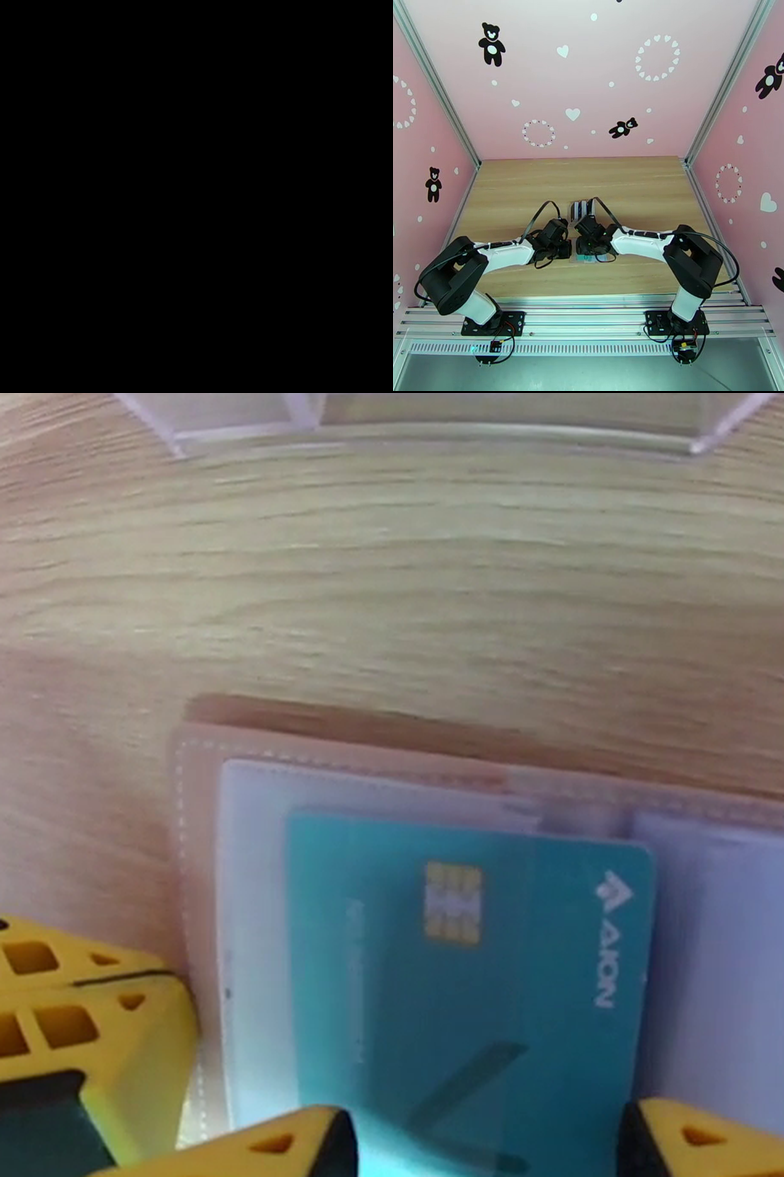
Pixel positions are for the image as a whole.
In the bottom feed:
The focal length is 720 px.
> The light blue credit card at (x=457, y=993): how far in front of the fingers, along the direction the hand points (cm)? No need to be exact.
It's 2 centimeters.
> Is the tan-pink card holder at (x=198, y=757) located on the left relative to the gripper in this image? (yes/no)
Yes
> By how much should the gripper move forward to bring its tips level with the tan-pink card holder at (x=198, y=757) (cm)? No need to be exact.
Roughly 5 centimeters.
